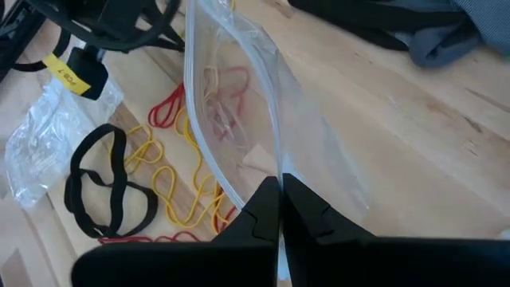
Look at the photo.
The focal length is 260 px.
Question: Still short of the yellow strip @ 60,71 after the jaws advance 7 centimetres straight ahead? Write 1 for yes and 0 for no.
Answer: 1

Question: For alignment with the yellow strip @ 60,71, how should the TCP move sideways and vertically in the tool frame (centimeters)? Digits only. Count left and down as positive.
Answer: (19.9, -3.4)

